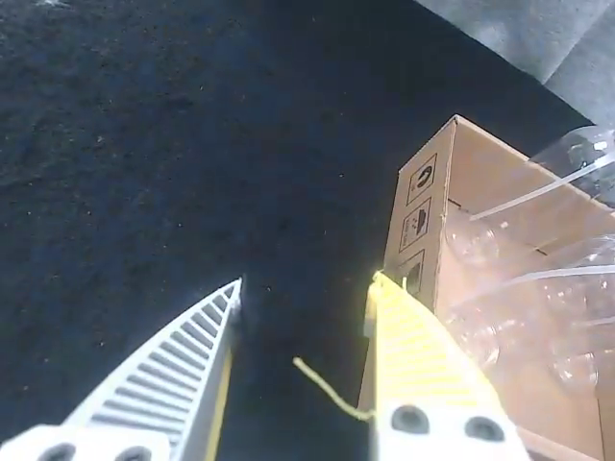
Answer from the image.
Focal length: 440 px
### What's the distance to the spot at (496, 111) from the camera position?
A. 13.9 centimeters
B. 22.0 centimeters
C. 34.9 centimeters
C.

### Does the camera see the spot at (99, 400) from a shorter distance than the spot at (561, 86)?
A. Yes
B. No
A.

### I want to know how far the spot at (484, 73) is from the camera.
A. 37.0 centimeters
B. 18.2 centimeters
A.

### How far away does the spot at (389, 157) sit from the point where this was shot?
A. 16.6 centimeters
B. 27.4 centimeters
B.

